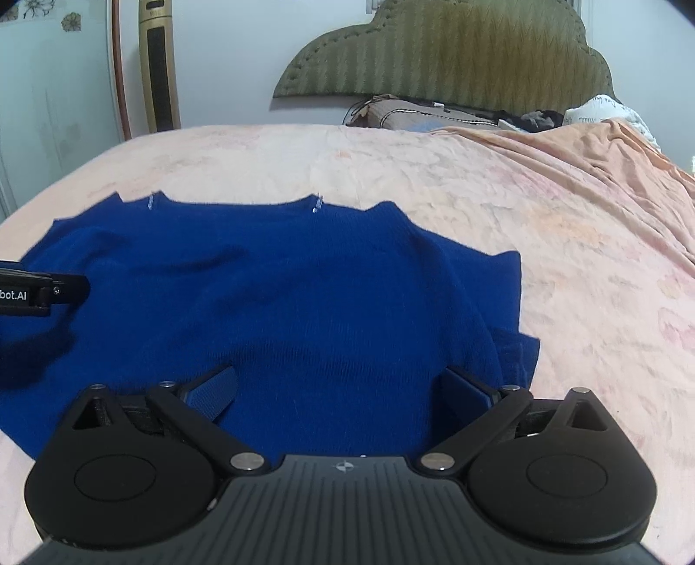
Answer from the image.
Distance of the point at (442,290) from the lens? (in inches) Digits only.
6.7
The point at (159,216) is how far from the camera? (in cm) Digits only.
26.0
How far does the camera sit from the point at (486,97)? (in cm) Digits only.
118.5
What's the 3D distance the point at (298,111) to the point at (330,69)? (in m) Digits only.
0.230
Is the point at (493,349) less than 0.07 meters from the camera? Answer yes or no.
no
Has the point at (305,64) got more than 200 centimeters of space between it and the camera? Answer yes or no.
no
